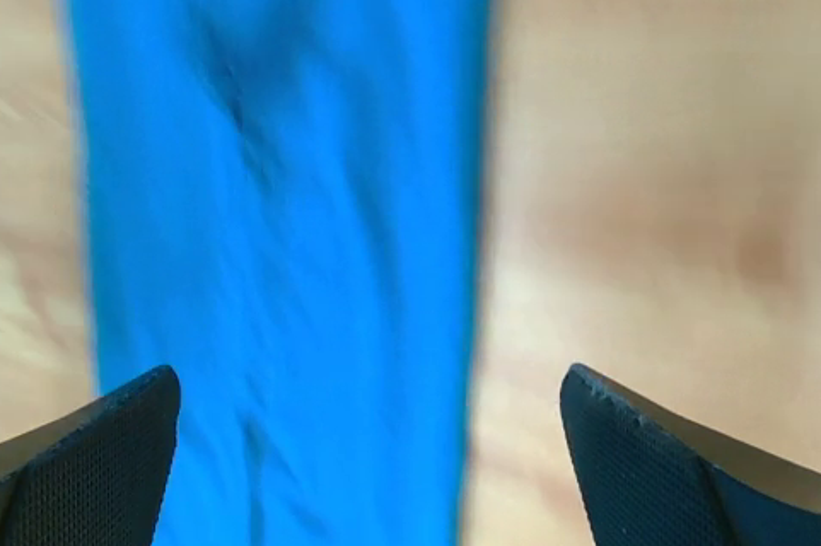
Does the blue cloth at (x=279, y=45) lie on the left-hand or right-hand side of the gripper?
Left.
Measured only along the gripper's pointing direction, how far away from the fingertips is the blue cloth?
About 15.3 cm.
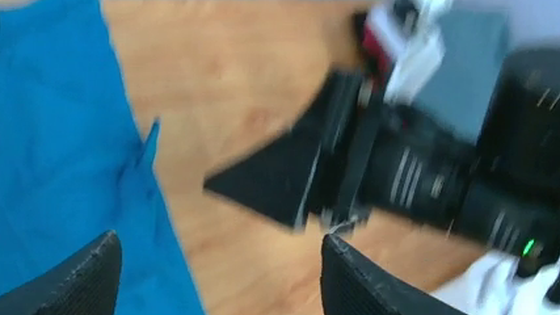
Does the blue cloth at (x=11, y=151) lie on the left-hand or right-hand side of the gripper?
Left.
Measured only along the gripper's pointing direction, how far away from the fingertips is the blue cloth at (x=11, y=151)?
About 19.7 cm.
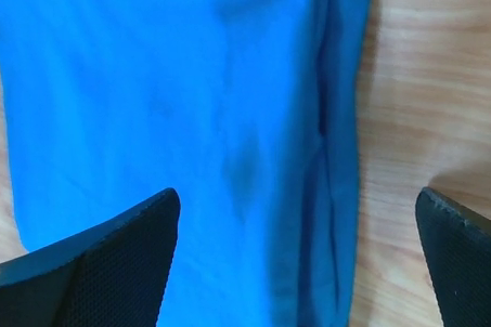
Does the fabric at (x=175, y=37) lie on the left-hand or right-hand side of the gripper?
Left.
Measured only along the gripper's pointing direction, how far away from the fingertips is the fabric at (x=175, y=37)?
About 5.1 cm.
